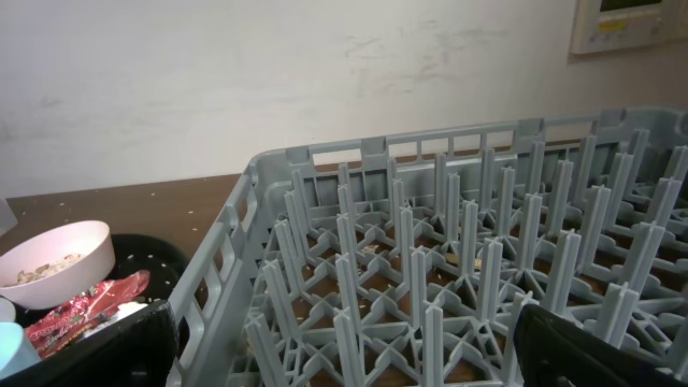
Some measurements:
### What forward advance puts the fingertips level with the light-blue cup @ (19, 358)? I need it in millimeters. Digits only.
83

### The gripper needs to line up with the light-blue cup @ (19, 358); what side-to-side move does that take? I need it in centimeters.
left 20.5

